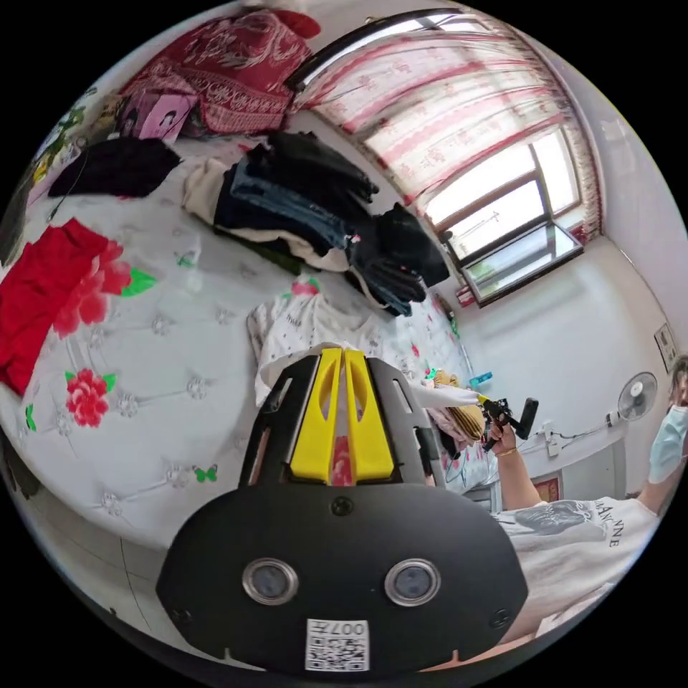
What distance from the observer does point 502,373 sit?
2022mm

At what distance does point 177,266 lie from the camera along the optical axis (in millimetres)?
343

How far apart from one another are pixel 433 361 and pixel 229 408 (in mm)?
1317

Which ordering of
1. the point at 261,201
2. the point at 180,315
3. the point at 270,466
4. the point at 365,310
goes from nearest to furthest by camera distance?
the point at 270,466 < the point at 180,315 < the point at 261,201 < the point at 365,310

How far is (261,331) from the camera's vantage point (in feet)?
1.50

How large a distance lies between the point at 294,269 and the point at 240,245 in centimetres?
19.1

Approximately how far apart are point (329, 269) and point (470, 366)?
7.742ft

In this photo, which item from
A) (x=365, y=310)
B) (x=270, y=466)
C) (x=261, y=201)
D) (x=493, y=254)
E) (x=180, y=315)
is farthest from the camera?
(x=493, y=254)

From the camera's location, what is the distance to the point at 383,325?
972 mm

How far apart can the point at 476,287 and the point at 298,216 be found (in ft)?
8.01

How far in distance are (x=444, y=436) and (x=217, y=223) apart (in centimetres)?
131.5

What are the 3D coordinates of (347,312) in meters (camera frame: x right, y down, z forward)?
(0.003, -0.146, 0.776)

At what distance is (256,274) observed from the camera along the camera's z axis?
519mm

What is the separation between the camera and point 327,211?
52.2cm

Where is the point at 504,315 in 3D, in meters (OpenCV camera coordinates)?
(2.030, -0.445, 2.113)

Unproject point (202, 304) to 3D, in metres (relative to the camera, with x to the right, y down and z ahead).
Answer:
(-0.315, -0.101, 0.371)

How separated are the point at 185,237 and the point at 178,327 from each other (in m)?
0.26

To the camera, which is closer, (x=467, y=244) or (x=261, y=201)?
(x=261, y=201)

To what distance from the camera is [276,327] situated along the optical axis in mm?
499

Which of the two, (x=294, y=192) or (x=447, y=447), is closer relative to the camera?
(x=294, y=192)

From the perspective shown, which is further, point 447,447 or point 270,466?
point 447,447

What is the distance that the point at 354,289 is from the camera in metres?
0.90

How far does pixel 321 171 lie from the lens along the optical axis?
1.273 ft
